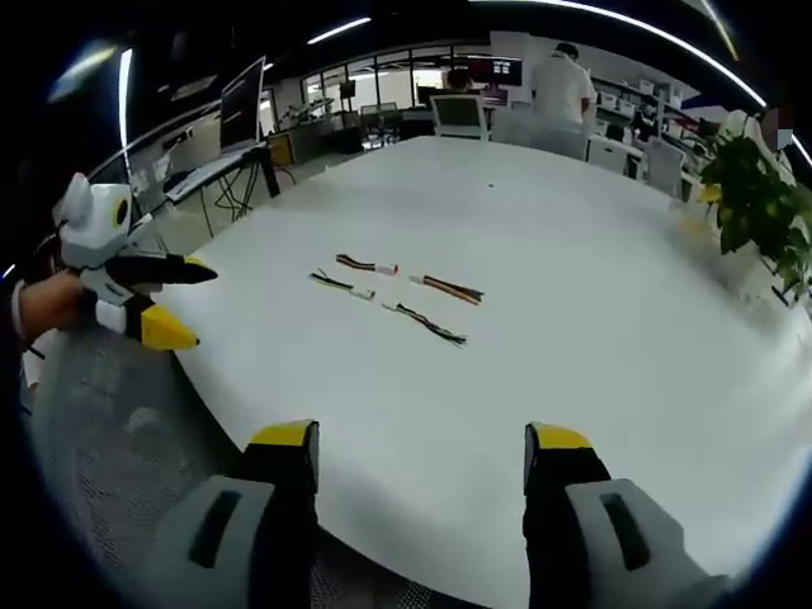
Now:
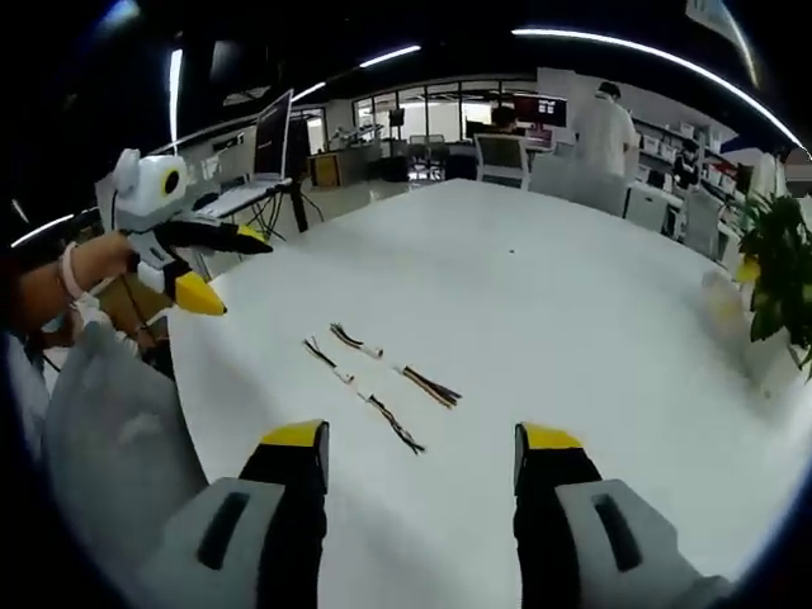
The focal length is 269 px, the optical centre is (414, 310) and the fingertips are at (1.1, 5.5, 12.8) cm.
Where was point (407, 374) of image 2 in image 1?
[428, 281]
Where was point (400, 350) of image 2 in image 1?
[413, 265]
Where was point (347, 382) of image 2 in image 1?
[368, 298]
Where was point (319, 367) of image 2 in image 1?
[333, 291]
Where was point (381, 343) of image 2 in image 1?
[393, 260]
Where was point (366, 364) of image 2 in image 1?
[382, 281]
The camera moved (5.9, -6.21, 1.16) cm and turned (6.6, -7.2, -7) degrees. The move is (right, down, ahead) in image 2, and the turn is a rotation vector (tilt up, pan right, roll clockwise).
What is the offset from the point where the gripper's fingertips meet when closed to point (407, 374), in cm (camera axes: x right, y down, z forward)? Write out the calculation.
Same point in image 1: (428, 281)
Lens distortion: small
Corrected for the turn = (428, 281) rotated by (-6.6, 7.2, 7) degrees = (464, 316)
Disparity in y = 316 - 374 = -58 px
Pixels from centre = 316 - 310 = 6 px
Depth = (focal length * move down - pixels from centre * move ahead) / disparity = (269 * (-6.21) - 6 * 1.16) / (-58) = (-1670.49 - 6.96) / (-58) = -1677.45 / (-58) = 28.9 cm
Right of the camera = (x - centre x) * depth / focal length = (407 - 414) * 28.9 / 269 = -0.8 cm
Down from the camera = (y - centre y) * depth / focal length = (374 - 310) * 28.9 / 269 = 6.9 cm
Offset = (right, down, depth) - fingertips = (-0.8, 6.9, 28.9) - (1.1, 5.5, 12.8) = (-1.9, 1.4, 16.1) cm
Between the fingers? no
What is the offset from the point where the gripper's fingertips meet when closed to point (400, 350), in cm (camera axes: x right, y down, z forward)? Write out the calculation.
Same point in image 1: (413, 265)
Lens distortion: small
Corrected for the turn = (413, 265) rotated by (-6.6, 7.2, 7) degrees = (450, 298)
Disparity in y = 298 - 350 = -52 px
Pixels from centre = 298 - 310 = -12 px
Depth = (focal length * move down - pixels from centre * move ahead) / disparity = (269 * (-6.21) - (-12) * 1.16) / (-52) = (-1670.49 - (-13.92)) / (-52) = -1656.57 / (-52) = 31.9 cm
Right of the camera = (x - centre x) * depth / focal length = (400 - 414) * 31.9 / 269 = -1.7 cm
Down from the camera = (y - centre y) * depth / focal length = (350 - 310) * 31.9 / 269 = 4.7 cm
Offset = (right, down, depth) - fingertips = (-1.7, 4.7, 31.9) - (1.1, 5.5, 12.8) = (-2.8, -0.8, 19.1) cm
Between the fingers? no
